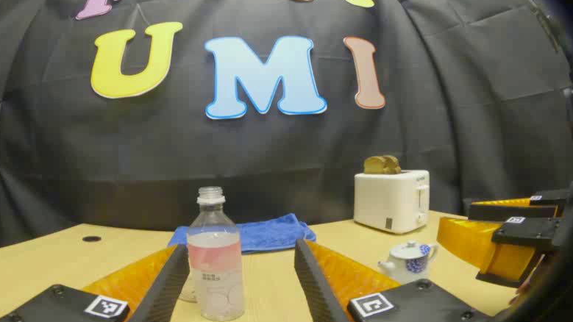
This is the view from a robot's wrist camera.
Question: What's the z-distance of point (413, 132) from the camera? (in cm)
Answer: 84.4

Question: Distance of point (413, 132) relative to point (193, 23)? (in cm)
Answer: 95.2

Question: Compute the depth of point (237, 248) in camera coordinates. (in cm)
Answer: 24.3

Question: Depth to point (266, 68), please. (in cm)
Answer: 69.2

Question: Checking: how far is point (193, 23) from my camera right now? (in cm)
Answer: 64.9

